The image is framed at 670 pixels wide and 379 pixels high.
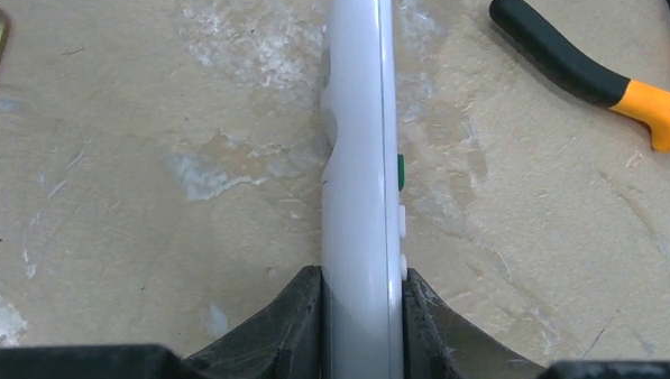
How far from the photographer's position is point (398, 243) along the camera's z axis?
0.406ft

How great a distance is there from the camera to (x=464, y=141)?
0.18 m

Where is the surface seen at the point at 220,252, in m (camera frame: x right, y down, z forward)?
(-0.037, 0.020, 0.160)

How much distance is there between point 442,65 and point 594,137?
0.07 meters

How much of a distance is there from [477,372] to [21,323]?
0.14 m

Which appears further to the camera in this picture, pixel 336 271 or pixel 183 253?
pixel 183 253

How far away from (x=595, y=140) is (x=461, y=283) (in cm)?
8.2

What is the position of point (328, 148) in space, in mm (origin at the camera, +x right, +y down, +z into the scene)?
(-2, -14, 172)

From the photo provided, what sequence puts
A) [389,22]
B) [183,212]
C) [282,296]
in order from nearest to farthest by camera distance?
[282,296] → [389,22] → [183,212]

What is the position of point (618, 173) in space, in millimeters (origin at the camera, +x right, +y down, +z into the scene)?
(113, -7, 186)

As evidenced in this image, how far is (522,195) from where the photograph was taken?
0.18 meters

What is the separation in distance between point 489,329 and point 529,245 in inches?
1.35

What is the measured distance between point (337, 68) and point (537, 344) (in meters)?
0.12

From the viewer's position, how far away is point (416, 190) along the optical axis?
173mm

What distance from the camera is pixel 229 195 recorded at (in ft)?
0.54

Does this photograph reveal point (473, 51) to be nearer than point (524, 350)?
No

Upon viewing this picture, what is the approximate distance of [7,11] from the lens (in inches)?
6.64

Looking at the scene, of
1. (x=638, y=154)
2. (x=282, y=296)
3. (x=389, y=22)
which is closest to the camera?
(x=282, y=296)

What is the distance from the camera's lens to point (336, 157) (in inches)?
5.24

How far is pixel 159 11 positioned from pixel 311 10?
0.05m

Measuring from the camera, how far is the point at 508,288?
169 millimetres

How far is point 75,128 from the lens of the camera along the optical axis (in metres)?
0.16
